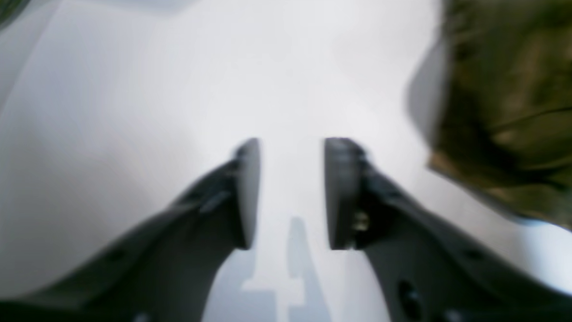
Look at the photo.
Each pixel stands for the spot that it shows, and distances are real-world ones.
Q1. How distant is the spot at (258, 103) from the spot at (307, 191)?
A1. around 9.1cm

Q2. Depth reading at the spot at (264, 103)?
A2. around 24.0cm

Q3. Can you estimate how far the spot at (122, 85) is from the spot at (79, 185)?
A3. around 11.0cm

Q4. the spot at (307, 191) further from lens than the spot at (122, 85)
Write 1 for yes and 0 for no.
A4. 0

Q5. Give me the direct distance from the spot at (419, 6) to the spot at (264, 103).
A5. around 15.8cm

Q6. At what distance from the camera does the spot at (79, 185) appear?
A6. around 27.1cm

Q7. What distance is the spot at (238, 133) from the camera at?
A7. around 24.0cm

